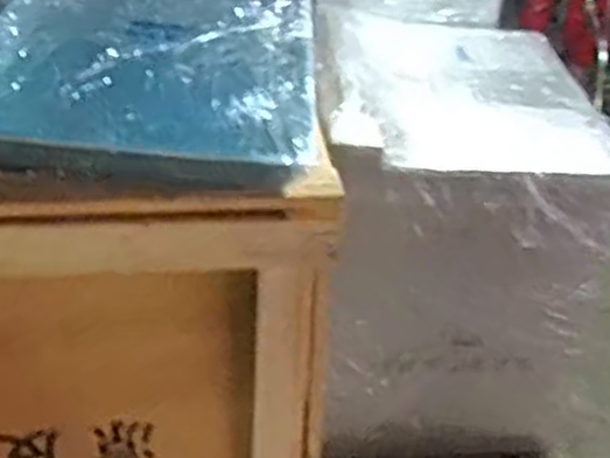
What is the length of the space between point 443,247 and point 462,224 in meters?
0.056

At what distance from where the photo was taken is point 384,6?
198.3cm

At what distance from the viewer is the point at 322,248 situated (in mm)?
944

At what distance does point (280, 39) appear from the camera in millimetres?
1110

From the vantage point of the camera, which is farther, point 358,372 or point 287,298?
point 358,372

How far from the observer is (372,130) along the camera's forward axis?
1491mm

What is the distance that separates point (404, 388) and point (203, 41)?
3.202ft

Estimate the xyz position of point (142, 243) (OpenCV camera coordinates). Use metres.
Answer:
(-0.169, 0.013, 0.934)

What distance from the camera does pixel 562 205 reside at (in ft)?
5.072

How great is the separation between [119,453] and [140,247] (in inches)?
11.76

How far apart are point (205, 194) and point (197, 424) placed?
0.335 meters

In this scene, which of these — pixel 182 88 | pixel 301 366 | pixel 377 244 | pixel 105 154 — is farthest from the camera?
pixel 377 244

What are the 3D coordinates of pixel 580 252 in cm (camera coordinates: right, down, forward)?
(52.4, 4.6, 161.1)

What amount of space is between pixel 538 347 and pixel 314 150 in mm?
1020

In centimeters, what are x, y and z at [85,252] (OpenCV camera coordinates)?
(-22.9, 2.2, 94.0)

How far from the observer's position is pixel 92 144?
2.747 ft

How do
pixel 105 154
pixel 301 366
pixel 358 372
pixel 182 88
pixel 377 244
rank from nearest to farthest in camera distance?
pixel 105 154
pixel 182 88
pixel 301 366
pixel 377 244
pixel 358 372

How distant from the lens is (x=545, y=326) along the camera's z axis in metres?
1.698

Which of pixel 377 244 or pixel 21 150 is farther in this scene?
pixel 377 244

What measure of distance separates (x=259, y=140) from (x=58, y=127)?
0.635 feet

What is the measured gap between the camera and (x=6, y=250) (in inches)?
36.48

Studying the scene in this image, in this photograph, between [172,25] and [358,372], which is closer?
[172,25]

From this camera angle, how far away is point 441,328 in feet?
5.527
